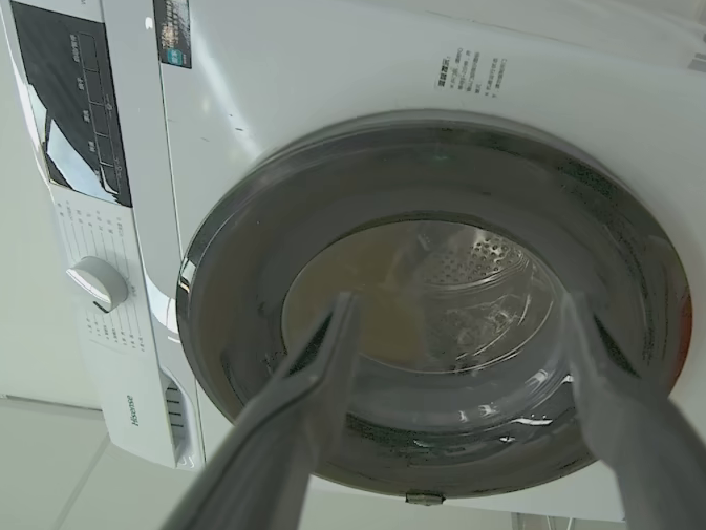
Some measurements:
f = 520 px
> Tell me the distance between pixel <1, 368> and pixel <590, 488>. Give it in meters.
1.689 m
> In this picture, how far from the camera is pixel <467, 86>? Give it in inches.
15.1 in
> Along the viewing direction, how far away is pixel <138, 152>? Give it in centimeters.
46.8 cm
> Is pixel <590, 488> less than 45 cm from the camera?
no
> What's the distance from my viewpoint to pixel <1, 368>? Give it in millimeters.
1690 mm
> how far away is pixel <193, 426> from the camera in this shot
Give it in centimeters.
67.8 cm
